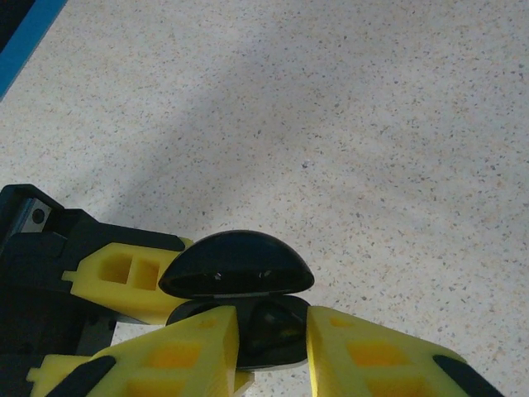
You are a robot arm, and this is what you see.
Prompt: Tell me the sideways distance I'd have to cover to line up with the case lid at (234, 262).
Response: left: 1.0 centimetres

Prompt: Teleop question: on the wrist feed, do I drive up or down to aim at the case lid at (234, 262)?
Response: up

